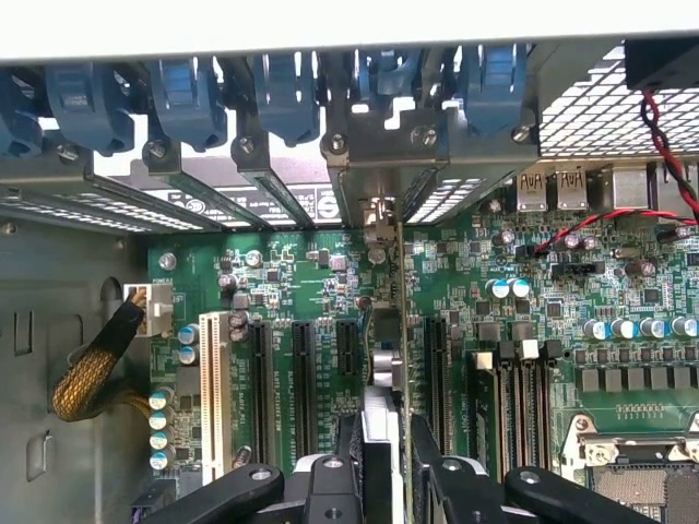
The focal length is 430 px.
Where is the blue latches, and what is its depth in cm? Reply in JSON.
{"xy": [285, 92], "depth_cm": 8.3}
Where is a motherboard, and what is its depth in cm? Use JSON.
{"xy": [612, 329], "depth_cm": 20.0}
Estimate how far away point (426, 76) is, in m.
0.092
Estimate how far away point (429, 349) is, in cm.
19.8
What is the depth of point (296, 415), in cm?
20.2
